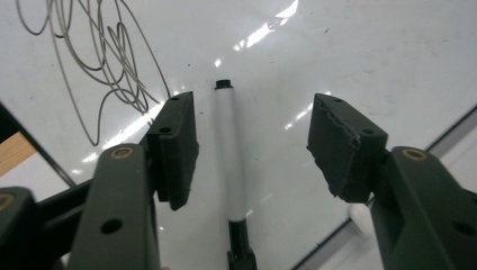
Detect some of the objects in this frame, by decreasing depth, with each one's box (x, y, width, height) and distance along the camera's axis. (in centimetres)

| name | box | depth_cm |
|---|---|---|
| white marker with black cap | [214, 80, 42, 190] | 13.6 |
| gray wire | [16, 0, 155, 146] | 13.1 |

